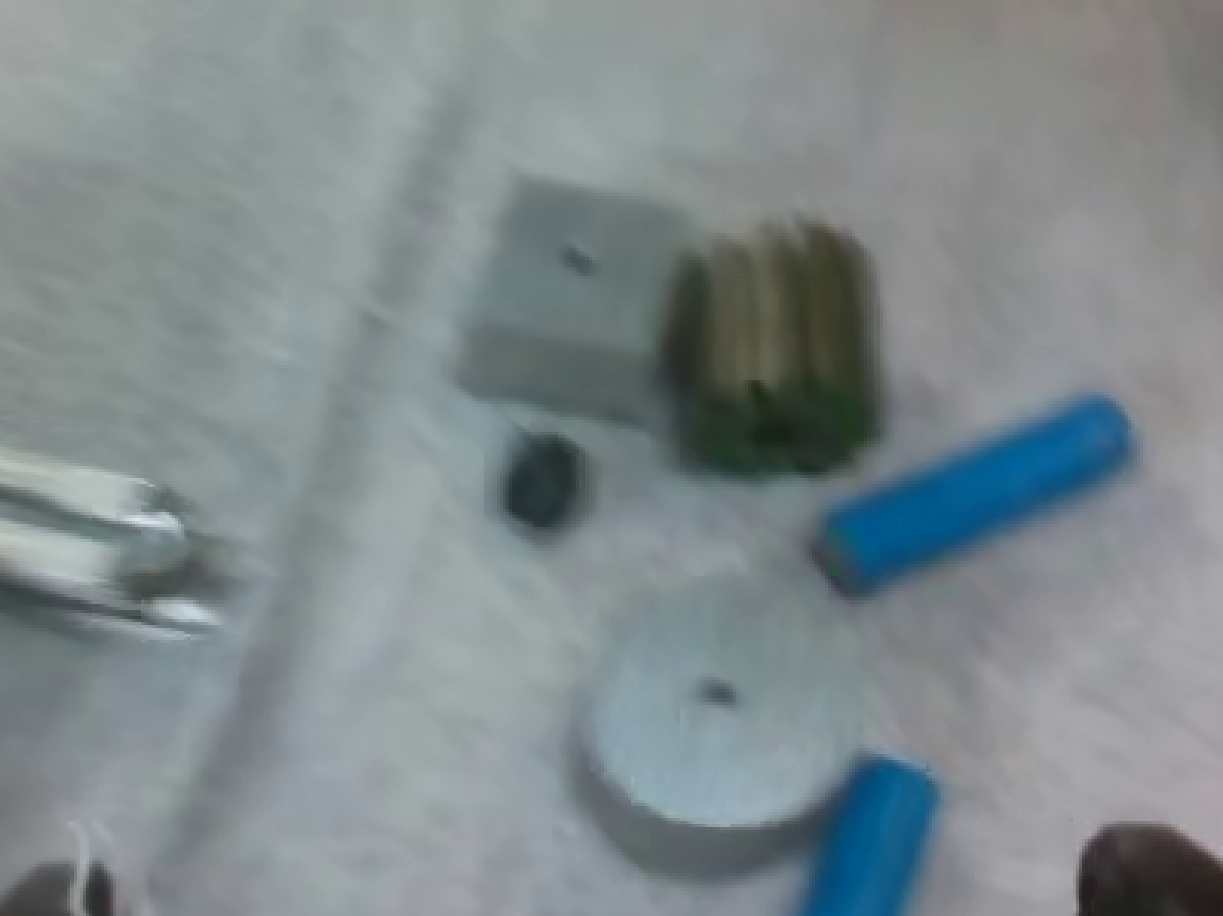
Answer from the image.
Prompt: the depth at the knurled silver disc at [724, 715]? Answer in a sentence.
Response: From where the picture was taken, the knurled silver disc at [724, 715] is about 31.5 cm away.

Prompt: How much is the width of the knurled silver disc at [724, 715]? Answer in a sentence.
Response: Measured across, the knurled silver disc at [724, 715] comes to 4.7 cm.

